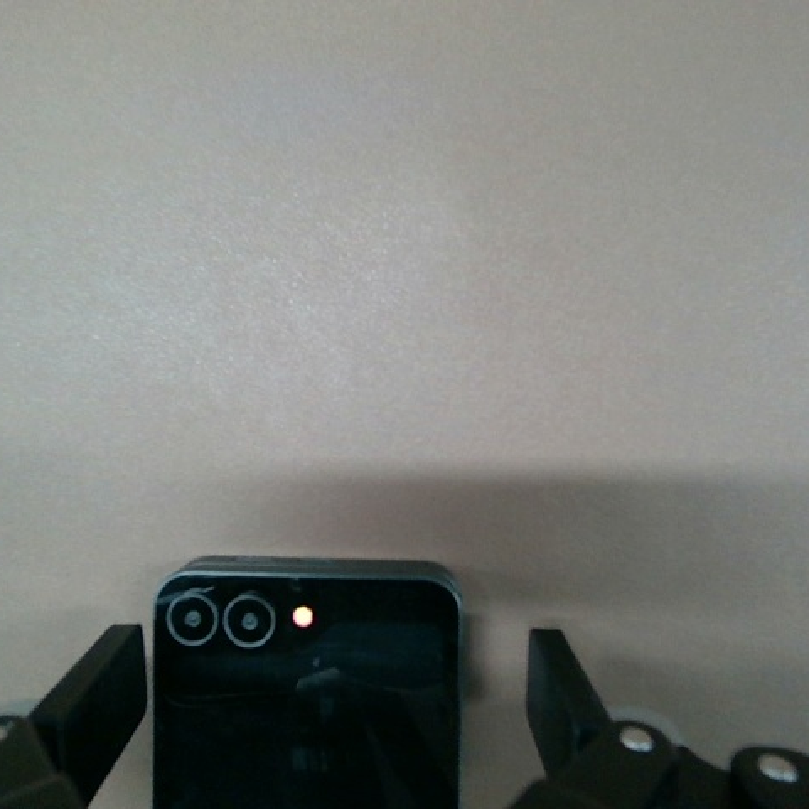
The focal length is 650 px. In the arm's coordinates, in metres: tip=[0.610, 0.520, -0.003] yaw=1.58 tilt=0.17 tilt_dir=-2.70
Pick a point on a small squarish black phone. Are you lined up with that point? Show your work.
Small squarish black phone: pixel (305, 700)
Going straight down, the gripper lands at: (342, 644)
Offset right in the picture ≈ -0.006 m
Offset up in the picture ≈ -0.007 m
Picture right, in the arm's axes = (cos(yaw), sin(yaw)) = (cos(1.58), sin(1.58)) = (-0.009, 1.000)
Picture up, in the arm's axes = (-sin(yaw), cos(yaw)) = (-1.000, -0.009)
Move = offset right × picture right + offset up × picture up = -0.006 × (-0.009, 1.000) + (-0.007) × (-1.000, -0.009) = (0.007, -0.006) m
Target = tip + move = (0.610, 0.520) + (0.007, -0.006) = (0.617, 0.514) m
Length of the move = √(0.007² + (-0.006)²) = 0.009 m
Lined up (within 0.02 m)? 0.009 < 0.02, so yes
